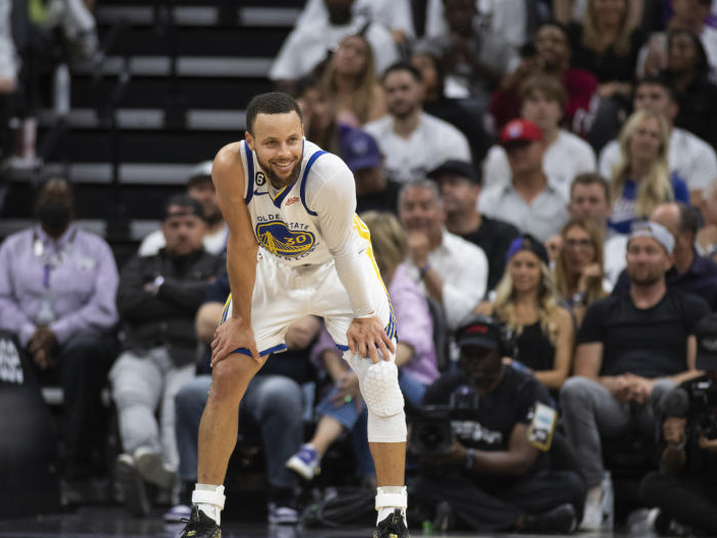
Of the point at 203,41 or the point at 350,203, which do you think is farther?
the point at 203,41

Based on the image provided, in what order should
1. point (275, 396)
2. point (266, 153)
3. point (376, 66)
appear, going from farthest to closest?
point (376, 66) → point (275, 396) → point (266, 153)

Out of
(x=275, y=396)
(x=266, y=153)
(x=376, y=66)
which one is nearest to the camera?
(x=266, y=153)

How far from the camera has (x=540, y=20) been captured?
936 inches

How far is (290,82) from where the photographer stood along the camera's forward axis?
21623 millimetres

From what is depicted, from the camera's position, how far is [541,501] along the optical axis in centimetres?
1504

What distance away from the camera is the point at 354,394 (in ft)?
52.0

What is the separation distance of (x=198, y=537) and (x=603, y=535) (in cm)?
461

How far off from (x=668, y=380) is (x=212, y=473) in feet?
18.1

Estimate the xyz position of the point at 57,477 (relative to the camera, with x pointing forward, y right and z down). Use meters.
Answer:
(16.22, -1.76, 1.22)

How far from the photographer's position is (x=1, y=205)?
72.5 feet

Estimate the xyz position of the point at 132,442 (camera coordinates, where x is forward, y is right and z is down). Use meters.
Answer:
(16.68, -1.36, 1.05)

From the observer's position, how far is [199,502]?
1035 cm

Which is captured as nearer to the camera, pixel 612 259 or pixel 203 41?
pixel 612 259

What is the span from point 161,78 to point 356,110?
3721mm

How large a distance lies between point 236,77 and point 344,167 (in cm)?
1368

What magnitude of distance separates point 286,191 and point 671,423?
4782 millimetres

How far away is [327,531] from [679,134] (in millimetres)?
6339

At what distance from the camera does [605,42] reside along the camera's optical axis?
22042 mm

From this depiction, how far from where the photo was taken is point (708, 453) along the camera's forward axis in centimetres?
1458

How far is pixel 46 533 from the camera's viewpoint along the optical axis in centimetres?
1328

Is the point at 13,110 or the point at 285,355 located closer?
the point at 285,355

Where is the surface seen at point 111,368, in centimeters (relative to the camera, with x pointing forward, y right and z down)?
(1782, -159, 64)
